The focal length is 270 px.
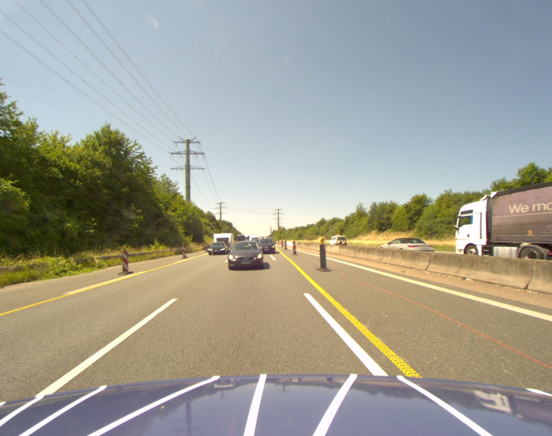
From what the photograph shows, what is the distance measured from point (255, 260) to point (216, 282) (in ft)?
10.5

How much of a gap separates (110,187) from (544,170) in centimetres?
6366

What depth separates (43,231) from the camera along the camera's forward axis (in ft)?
53.6

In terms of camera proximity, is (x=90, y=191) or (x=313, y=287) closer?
(x=313, y=287)

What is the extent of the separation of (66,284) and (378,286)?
503 inches

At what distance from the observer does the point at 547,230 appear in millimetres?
13018

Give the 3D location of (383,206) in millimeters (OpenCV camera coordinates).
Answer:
(26282, -2481, 67874)

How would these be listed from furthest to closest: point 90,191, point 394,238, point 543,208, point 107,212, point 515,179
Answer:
point 394,238 → point 515,179 → point 107,212 → point 90,191 → point 543,208

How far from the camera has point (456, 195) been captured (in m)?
45.0

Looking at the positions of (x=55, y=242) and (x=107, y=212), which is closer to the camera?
(x=55, y=242)

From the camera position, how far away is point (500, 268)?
7.92m

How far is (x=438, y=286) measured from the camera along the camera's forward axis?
8500mm

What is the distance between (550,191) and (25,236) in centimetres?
2745

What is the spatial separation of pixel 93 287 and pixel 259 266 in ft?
23.2

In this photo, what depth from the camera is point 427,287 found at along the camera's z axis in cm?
839

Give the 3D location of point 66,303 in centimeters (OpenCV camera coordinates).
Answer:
(-611, 249, 724)

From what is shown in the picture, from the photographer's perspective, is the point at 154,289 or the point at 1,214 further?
the point at 1,214

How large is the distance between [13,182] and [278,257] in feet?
61.8

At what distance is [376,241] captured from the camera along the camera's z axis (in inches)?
2259

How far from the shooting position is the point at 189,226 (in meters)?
48.8

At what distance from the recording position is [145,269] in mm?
16120

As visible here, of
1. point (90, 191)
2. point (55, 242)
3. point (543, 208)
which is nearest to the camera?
point (543, 208)

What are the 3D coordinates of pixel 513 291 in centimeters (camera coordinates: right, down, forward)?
(631, 200, 730)
